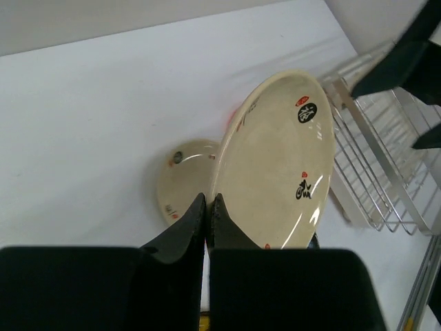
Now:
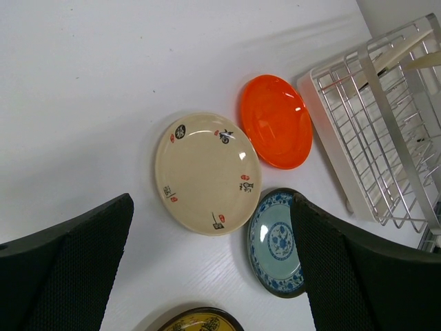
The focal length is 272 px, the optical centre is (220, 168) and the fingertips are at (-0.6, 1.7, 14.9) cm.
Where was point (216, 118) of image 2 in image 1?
[207, 143]
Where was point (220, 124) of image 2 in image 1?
[211, 147]
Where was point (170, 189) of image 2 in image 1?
[171, 207]
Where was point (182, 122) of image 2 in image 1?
[178, 149]
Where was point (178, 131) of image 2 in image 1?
[176, 157]
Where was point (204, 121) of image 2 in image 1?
[196, 147]
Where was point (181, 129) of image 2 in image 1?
[178, 155]
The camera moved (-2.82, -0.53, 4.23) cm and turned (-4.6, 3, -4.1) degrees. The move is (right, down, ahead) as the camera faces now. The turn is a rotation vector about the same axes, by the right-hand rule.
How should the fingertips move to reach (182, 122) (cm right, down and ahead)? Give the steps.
Match in image 1: (178, 149)
Lens distortion: small
Without the rotation = (178, 149) rotated by (4.6, -3, 4.1) degrees = (165, 123)
Parallax in x = 165 − 182 = -17 px
Pixels from centre = 165 − 220 = -55 px
Depth = (focal length × move right − pixels from centre × move ahead) ÷ parallax = (272 × (-2.82) − (-55) × 4.23) ÷ (-17) = (-767.04 − (-232.65)) ÷ (-17) = -534.39 ÷ (-17) = 31.4 cm
Right of the camera = (x − centre x) × depth ÷ focal length = (182 − 220) × 31.4 ÷ 272 = -4.4 cm
Down from the camera = (y − centre y) × depth ÷ focal length = (122 − 168) × 31.4 ÷ 272 = -5.3 cm
Offset = (right, down, depth) − fingertips = (-4.4, -5.3, 31.4) − (-0.6, 1.7, 14.9) = (-3.8, -7.0, 16.5) cm
Between the fingers? no
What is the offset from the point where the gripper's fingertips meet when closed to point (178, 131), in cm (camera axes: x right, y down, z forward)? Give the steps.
Match in image 1: (176, 157)
Lens distortion: small, but the shift is too small to rely on once the turn is undone
Depth by eye ≈ 32.2 cm
Right of the camera = (x − centre x) × depth ÷ focal length = (178 − 220) × 32.2 ÷ 272 = -5.0 cm
Down from the camera = (y − centre y) × depth ÷ focal length = (131 − 168) × 32.2 ÷ 272 = -4.4 cm
Offset = (right, down, depth) − fingertips = (-5.0, -4.4, 32.2) − (-0.6, 1.7, 14.9) = (-4.4, -6.1, 17.3) cm
Between the fingers? no
